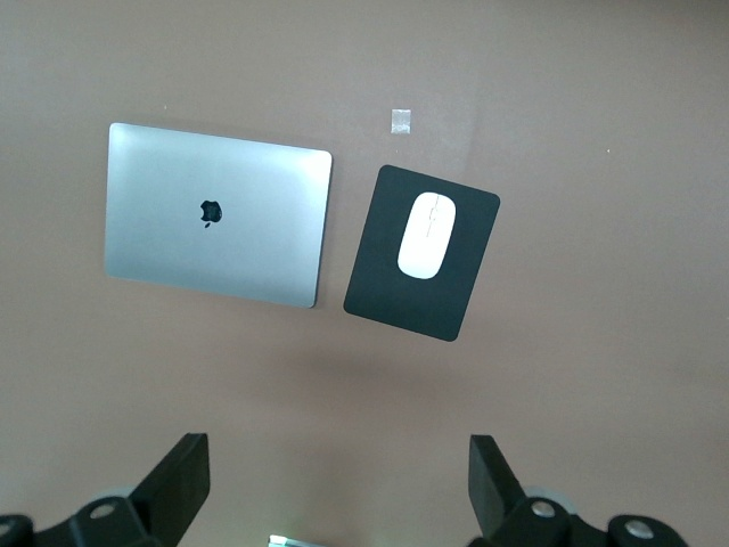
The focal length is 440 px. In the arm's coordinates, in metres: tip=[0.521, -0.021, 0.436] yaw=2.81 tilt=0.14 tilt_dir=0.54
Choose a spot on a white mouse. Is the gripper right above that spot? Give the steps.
White mouse: at (428, 228)
Spot straight below the gripper: (389, 261)
Offset right in the image ≈ 0.053 m
Offset up in the image ≈ 0.044 m
Image right, in the arm's axes = (cos(yaw), sin(yaw)) = (cos(2.81), sin(2.81)) = (-0.946, 0.326)
Image up, in the arm's axes = (-sin(yaw), cos(yaw)) = (-0.326, -0.946)
Move = offset right · image right + offset up · image up = 0.053 · (-0.946, 0.326) + 0.044 · (-0.326, -0.946) = (-0.064, -0.024) m
New position = tip + move = (0.521, -0.021) + (-0.064, -0.024) = (0.457, -0.045) m
Distance to move = √((-0.064)² + (-0.024)²) = 0.068 m
Lined up (within 0.02 m)? 0.068 ≥ 0.02, so no
